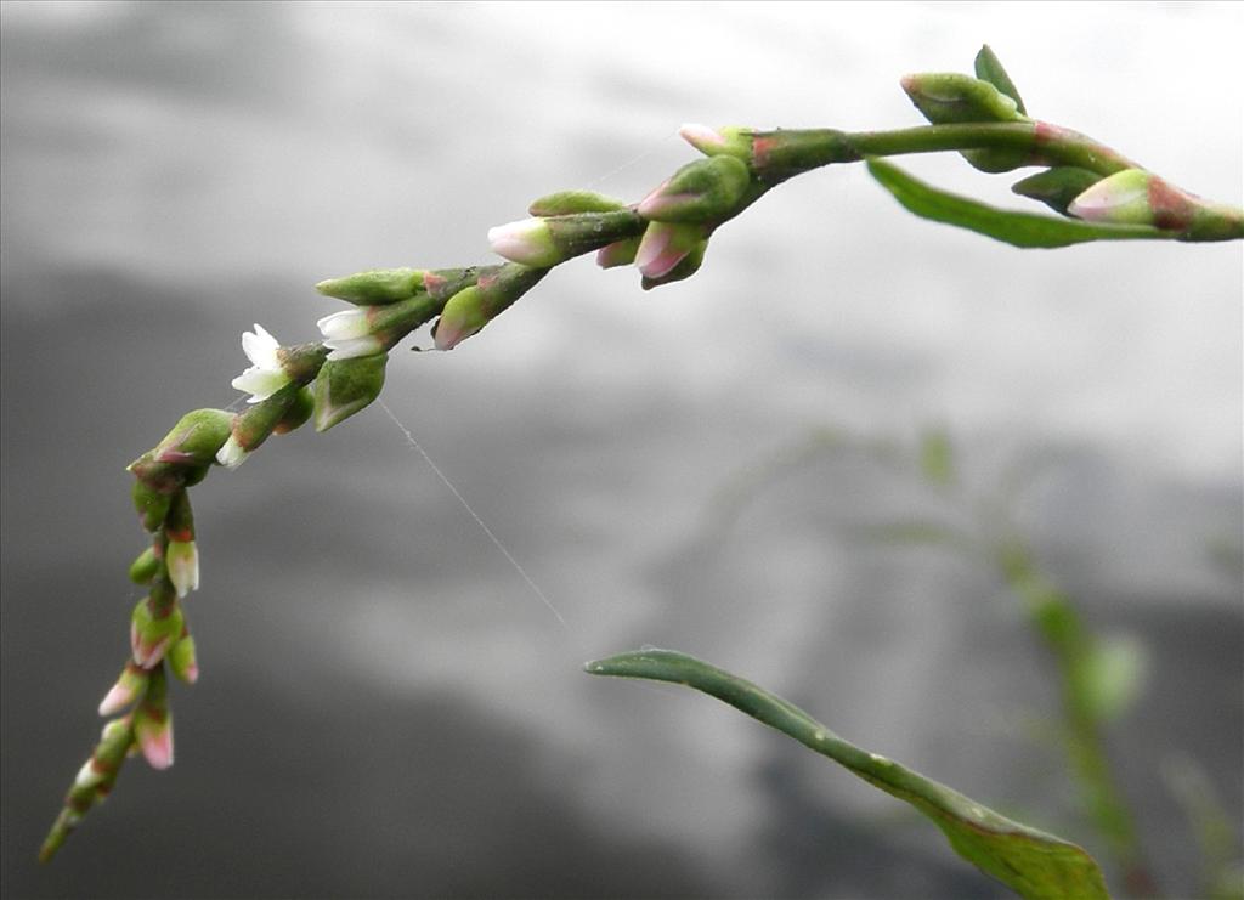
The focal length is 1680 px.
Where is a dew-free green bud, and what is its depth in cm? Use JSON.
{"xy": [957, 98], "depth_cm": 5.7}
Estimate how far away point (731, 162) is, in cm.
5.5
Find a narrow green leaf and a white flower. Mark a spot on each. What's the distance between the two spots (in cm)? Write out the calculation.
Narrow green leaf: at (997, 218), depth ≈ 5.6 cm
White flower: at (261, 366), depth ≈ 6.2 cm
Gap across the image ≈ 2.6 cm
Depth gap = 6.2 − 5.6 = 0.6 cm
Distance = √(gap across the image² + depth gap²) = √(2.6² + 0.6²) = 2.7 cm
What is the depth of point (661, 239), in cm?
5.6
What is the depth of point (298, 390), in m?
0.063
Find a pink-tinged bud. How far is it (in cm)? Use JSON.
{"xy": [1137, 202], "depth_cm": 5.5}
